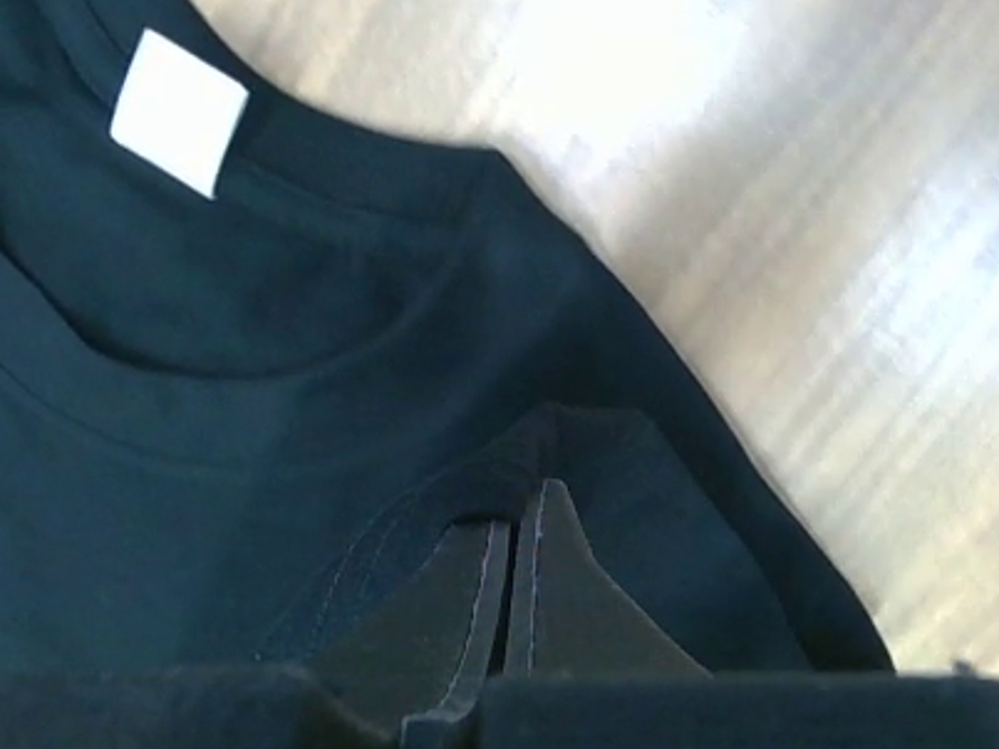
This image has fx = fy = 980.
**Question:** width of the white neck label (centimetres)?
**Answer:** 2.7

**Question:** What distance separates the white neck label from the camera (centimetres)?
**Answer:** 22.3

